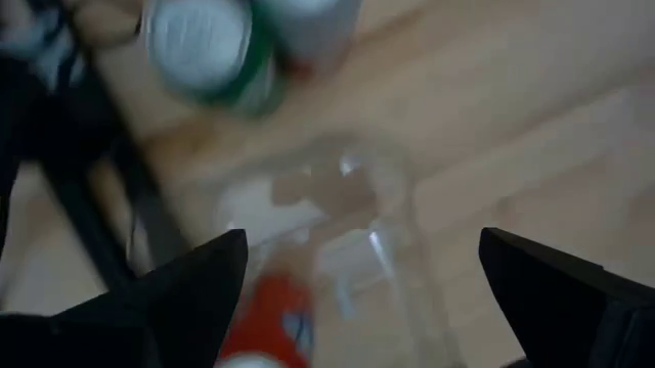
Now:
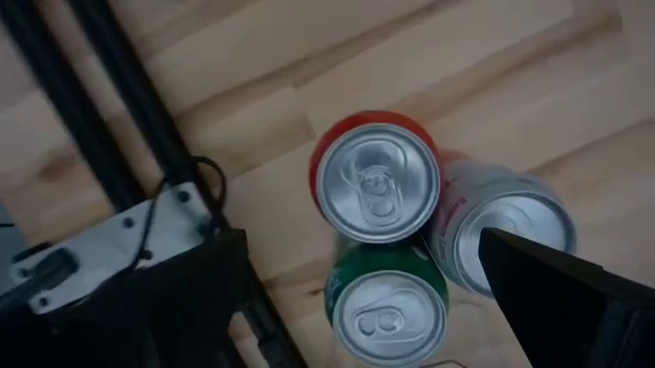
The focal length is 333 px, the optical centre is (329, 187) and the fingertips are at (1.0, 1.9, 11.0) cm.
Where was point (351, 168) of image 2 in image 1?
out of view
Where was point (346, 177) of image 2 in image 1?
out of view
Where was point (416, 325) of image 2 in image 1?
[221, 49]
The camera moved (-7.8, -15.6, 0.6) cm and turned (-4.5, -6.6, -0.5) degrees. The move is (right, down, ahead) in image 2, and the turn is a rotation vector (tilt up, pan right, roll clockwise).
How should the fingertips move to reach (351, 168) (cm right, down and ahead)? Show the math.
In image 1: out of view, so can't triangulate
Depth by eye ≈ 15.2 cm
Right of the camera = (x − centre x) × depth / focal length = (351 − 329) × 15.2 / 333 = 1.0 cm
Down from the camera = (y − centre y) × depth / focal length = (168 − 187) × 15.2 / 333 = -0.9 cm
Offset = (right, down, depth) − fingertips = (1.0, -0.9, 15.2) − (1.0, 1.9, 11.0) = (0.0, -2.8, 4.2) cm
Would closing now pinch that exact spot? no
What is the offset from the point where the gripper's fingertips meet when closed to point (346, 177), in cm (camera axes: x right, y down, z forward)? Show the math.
In image 1: out of view, so can't triangulate
Depth by eye ≈ 15.4 cm
Right of the camera = (x − centre x) × depth / focal length = (346 − 329) × 15.4 / 333 = 0.8 cm
Down from the camera = (y − centre y) × depth / focal length = (177 − 187) × 15.4 / 333 = -0.5 cm
Offset = (right, down, depth) − fingertips = (0.8, -0.5, 15.4) − (1.0, 1.9, 11.0) = (-0.2, -2.4, 4.4) cm
Would closing now pinch that exact spot? no
